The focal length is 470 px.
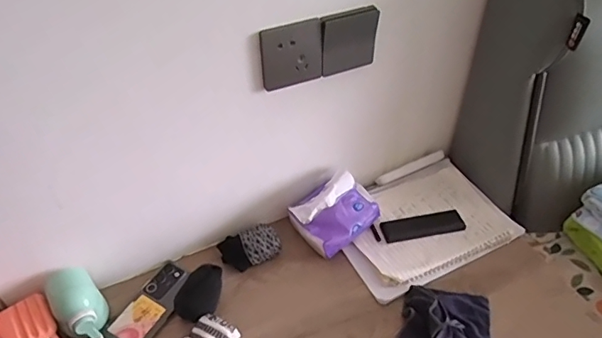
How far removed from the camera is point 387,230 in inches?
30.78

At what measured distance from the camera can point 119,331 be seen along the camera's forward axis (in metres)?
0.68

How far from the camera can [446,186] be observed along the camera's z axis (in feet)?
2.77

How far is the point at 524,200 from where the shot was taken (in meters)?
0.82

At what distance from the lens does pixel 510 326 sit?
66.6 cm

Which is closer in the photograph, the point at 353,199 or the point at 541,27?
the point at 541,27

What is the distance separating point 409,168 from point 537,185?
0.21 m

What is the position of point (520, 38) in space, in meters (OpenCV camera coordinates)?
(0.318, -0.189, 0.686)

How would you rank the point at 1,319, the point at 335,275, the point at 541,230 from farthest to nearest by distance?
the point at 541,230 > the point at 335,275 > the point at 1,319

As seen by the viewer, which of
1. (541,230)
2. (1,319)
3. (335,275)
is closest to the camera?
(1,319)

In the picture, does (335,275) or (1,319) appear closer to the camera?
(1,319)

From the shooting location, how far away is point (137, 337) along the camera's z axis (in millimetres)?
674

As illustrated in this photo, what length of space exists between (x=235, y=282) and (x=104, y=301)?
190mm

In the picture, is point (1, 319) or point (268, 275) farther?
point (268, 275)

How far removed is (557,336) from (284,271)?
0.41 meters

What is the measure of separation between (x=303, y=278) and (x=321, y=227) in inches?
3.43

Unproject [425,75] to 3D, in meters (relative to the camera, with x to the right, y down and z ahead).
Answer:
(0.225, -0.168, 0.853)

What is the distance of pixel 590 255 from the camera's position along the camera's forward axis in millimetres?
772

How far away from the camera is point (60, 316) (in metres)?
0.64

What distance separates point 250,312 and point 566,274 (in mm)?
503

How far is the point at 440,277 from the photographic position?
29.06 inches

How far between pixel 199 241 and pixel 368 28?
43.0cm

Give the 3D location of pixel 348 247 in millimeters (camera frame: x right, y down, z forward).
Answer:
(78, 128, 770)
